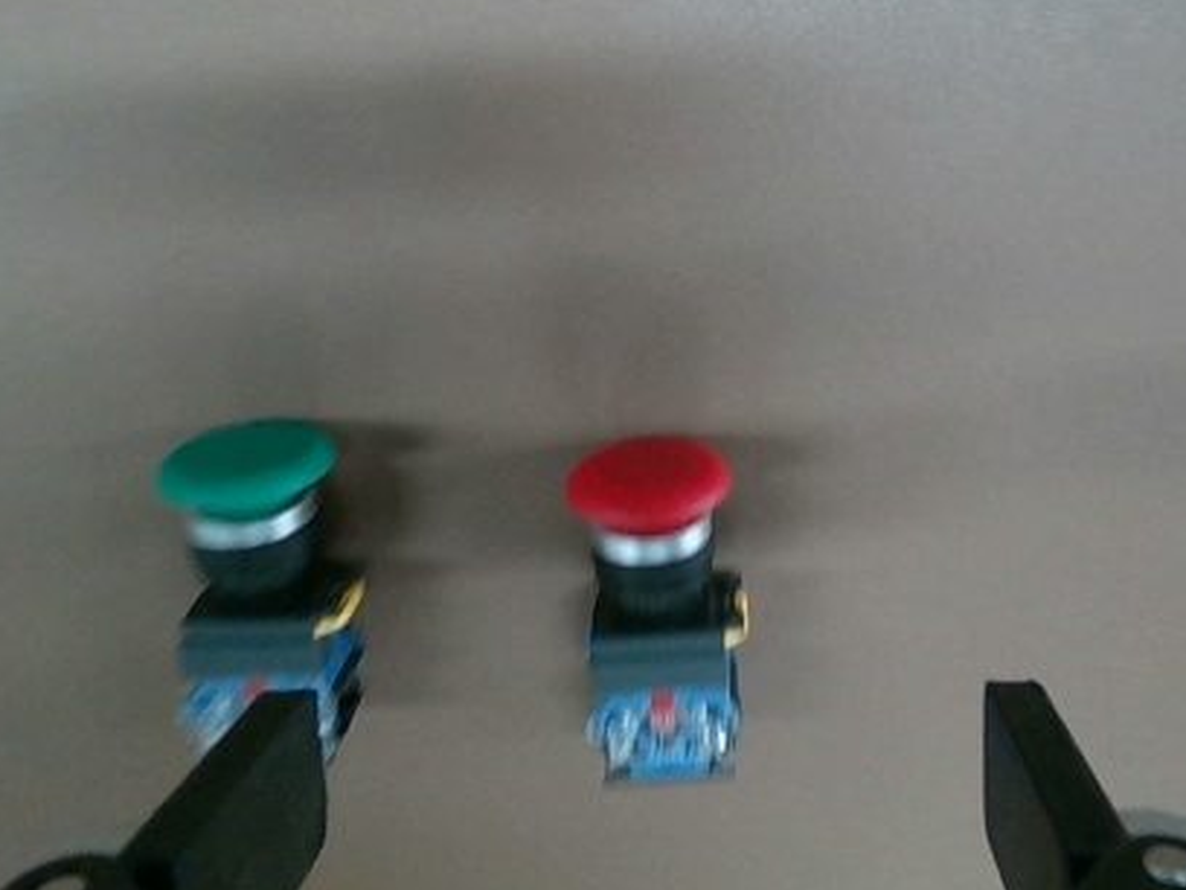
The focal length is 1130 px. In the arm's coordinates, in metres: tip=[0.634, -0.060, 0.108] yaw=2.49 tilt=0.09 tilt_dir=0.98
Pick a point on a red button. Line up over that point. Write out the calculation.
Red button: pixel (652, 597)
Going straight down, the gripper lands at: (676, 446)
Gap right in the picture ≈ -0.005 m
Gap up in the picture ≈ -0.031 m
Picture right, in the arm's axes = (cos(yaw), sin(yaw)) = (cos(2.49), sin(2.49)) = (-0.795, 0.606)
Picture up, in the arm's axes = (-sin(yaw), cos(yaw)) = (-0.606, -0.795)
Move = gap right × picture right + gap up × picture up = -0.005 × (-0.795, 0.606) + (-0.031) × (-0.606, -0.795) = (0.023, 0.022) m
Target = tip + move = (0.634, -0.060) + (0.023, 0.022) = (0.657, -0.038) m
Distance to move = √(0.023² + 0.022²) = 0.032 m
Lined up before the move (within 0.02 m)? 0.032 ≥ 0.02, so no
